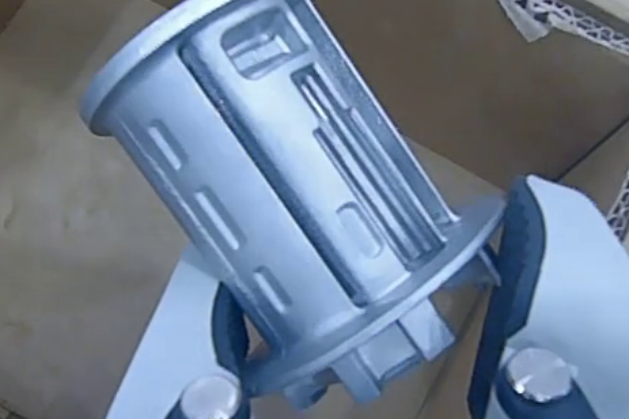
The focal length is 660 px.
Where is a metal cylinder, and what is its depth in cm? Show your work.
Position in the image: (238, 102)
Edges: (178, 5), (418, 362)
Span in pixels = sqrt((418 - 178)^2 + (362 - 5)^2) = 430 px
Real span: about 6.3 cm
Distance = focal length * real span / span in pixels = 660 * 6.3 / 430 = 9.7 cm
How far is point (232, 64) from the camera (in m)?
0.09
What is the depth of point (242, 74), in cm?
9.5
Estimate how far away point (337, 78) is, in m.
0.10
